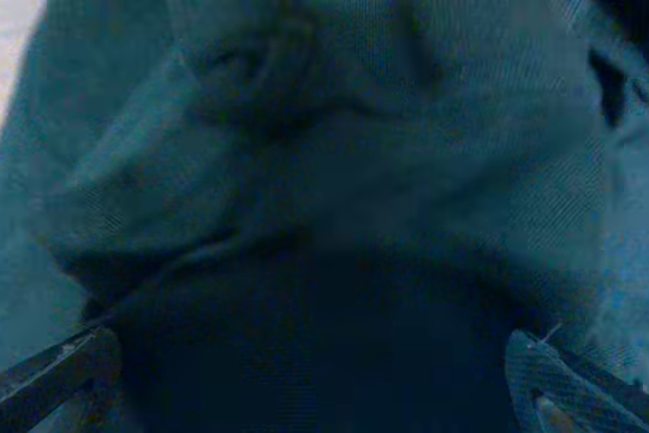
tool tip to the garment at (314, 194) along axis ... 1.1 in
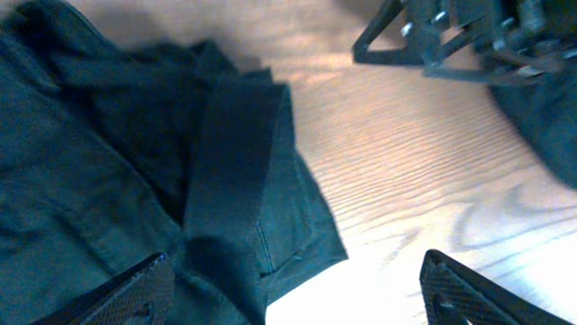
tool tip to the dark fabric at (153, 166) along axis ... 6.1 in
